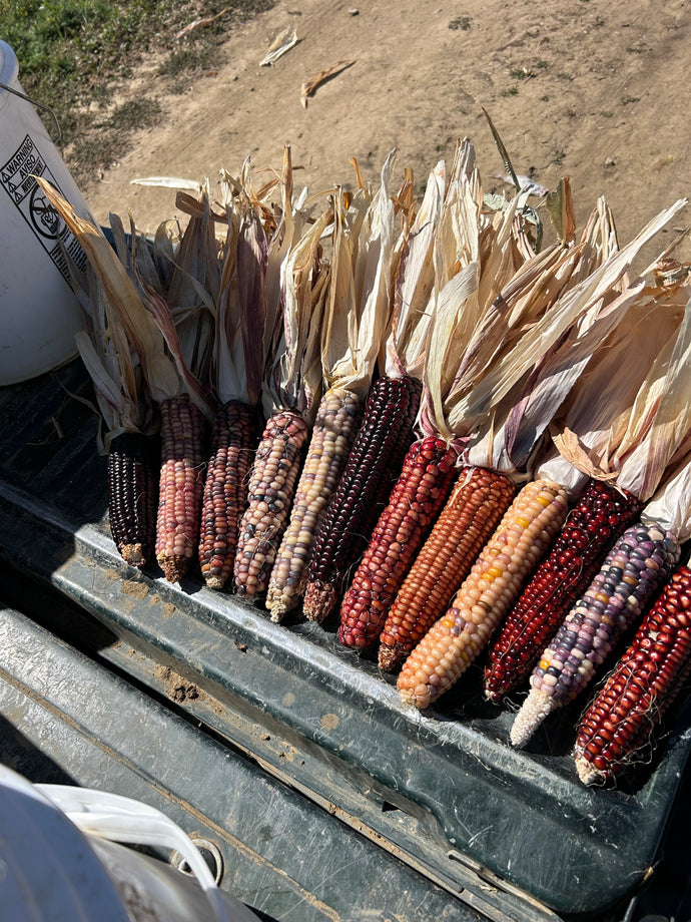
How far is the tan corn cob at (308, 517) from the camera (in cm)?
63.8
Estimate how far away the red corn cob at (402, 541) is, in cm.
59.2
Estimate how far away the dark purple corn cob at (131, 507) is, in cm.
66.8
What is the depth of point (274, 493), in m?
0.644
